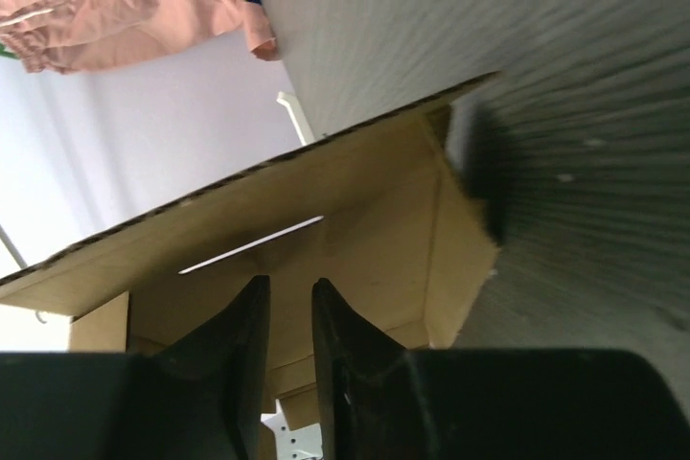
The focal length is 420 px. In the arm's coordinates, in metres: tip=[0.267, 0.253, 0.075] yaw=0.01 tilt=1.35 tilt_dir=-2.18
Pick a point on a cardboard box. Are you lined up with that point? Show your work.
Cardboard box: pixel (396, 241)
Spot straight below the gripper: (288, 285)
Gap right in the picture ≈ -0.005 m (measured in the arm's xy plane; from this camera angle, the point appears right of the landing spot)
Gap up in the picture ≈ 0.011 m
Picture right, in the arm's axes = (cos(yaw), sin(yaw)) = (cos(0.01), sin(0.01)) = (1.000, 0.010)
Picture up, in the arm's axes = (-sin(yaw), cos(yaw)) = (-0.010, 1.000)
Move = gap right × picture right + gap up × picture up = -0.005 × (1.000, 0.010) + 0.011 × (-0.010, 1.000) = (-0.005, 0.011) m
Target = tip + move = (0.267, 0.253) + (-0.005, 0.011) = (0.262, 0.264) m
Length of the move = √((-0.005)² + 0.011²) = 0.012 m
Lined up (within 0.02 m)? 0.012 < 0.02, so yes
